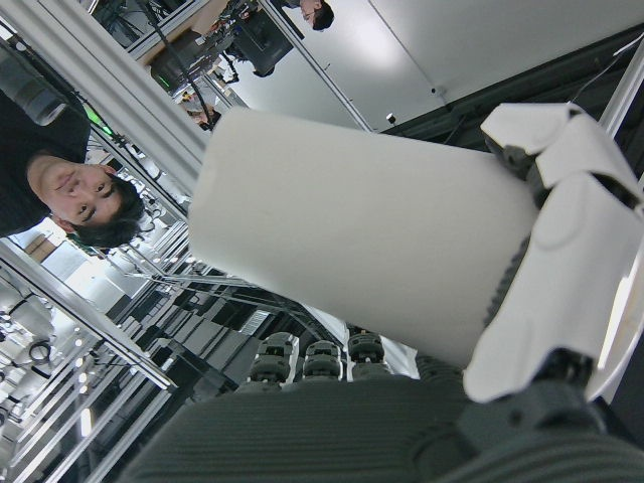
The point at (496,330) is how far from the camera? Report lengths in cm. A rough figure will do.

approx. 9 centimeters

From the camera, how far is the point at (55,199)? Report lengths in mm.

approx. 1134 millimeters

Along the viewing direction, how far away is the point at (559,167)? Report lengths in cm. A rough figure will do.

approx. 10 centimeters

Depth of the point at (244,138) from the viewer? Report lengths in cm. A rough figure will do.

approx. 14 centimeters

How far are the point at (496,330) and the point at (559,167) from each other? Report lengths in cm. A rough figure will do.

approx. 4 centimeters

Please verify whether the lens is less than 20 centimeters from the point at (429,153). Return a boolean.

true

